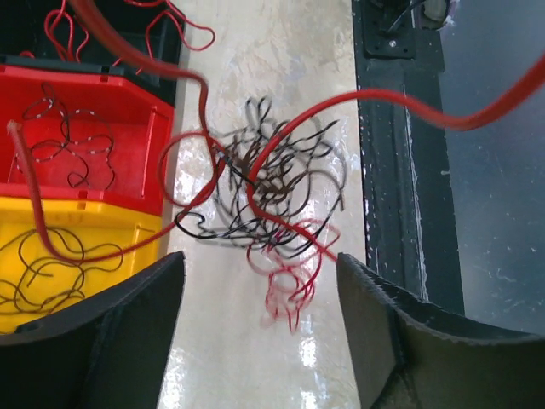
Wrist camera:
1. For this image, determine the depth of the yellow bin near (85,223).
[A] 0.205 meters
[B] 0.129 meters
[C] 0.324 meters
C
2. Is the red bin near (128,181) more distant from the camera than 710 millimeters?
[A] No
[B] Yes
A
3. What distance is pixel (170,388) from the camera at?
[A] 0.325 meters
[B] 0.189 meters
A
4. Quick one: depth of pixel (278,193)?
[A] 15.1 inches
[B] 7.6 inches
A
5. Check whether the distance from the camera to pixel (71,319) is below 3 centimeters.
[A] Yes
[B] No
B
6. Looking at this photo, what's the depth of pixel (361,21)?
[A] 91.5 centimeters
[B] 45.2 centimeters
B
